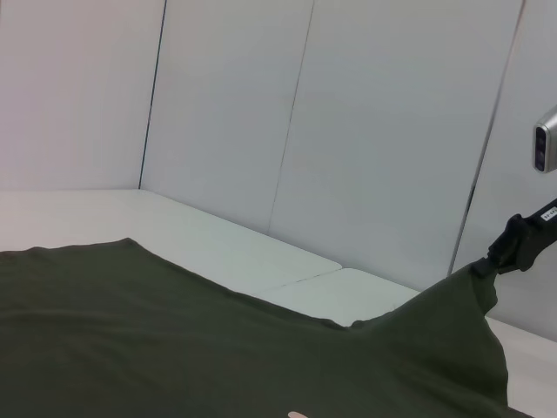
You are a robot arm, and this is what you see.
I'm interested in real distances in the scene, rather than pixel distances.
measured distance the point at (x=181, y=243) to the point at (x=241, y=26):
476 mm.
larger camera distance the point at (x=241, y=26) or the point at (x=165, y=360):
The point at (x=241, y=26).
dist the point at (x=165, y=360) to the point at (x=127, y=15):
835 mm.
point-to-point distance the point at (x=415, y=403)–the point at (x=325, y=151):
573 mm.
distance from camera to the point at (x=194, y=125):
1180 mm.
